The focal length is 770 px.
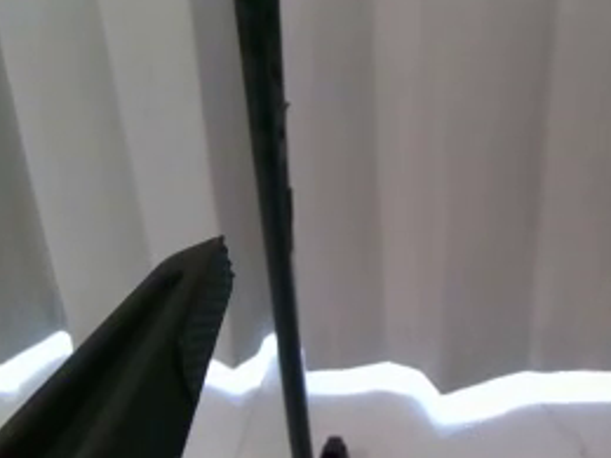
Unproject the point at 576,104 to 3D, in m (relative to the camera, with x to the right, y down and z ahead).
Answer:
(0.373, -0.173, 1.015)

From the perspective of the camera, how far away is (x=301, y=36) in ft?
3.460

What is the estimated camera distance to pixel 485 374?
3.979 ft

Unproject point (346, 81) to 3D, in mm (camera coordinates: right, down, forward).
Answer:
(62, -202, 1075)

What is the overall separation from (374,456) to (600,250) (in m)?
0.457

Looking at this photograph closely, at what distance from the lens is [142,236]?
1.261 metres

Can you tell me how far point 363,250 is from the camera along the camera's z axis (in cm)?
119.3

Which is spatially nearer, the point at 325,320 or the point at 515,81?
the point at 515,81

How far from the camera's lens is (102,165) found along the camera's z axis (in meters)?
1.227

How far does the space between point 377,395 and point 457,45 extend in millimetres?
548

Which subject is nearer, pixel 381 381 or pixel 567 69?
pixel 567 69

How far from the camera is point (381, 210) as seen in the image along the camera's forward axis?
1.161 m

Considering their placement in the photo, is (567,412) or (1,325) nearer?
(567,412)

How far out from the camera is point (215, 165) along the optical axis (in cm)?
116.4

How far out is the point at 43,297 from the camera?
4.624 ft

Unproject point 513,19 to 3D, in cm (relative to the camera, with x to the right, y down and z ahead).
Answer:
(27.1, -27.3, 98.0)

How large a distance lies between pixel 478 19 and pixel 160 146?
48.3 centimetres

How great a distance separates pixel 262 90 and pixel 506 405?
0.724 metres

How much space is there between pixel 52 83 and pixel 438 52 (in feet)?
1.785

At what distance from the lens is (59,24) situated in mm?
1134

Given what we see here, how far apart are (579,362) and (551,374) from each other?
0.167 feet
